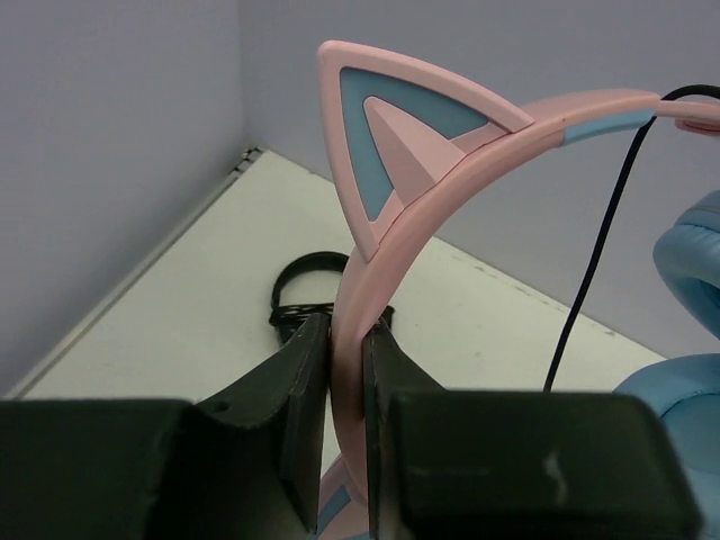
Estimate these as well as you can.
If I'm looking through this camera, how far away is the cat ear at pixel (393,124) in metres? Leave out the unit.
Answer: 0.103
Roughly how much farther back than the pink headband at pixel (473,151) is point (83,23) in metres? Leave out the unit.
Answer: 0.298
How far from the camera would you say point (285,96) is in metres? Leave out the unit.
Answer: 0.670
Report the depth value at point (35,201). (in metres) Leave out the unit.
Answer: 0.449
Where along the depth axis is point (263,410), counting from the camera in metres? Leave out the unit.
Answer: 0.072
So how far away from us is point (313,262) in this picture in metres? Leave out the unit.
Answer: 0.640
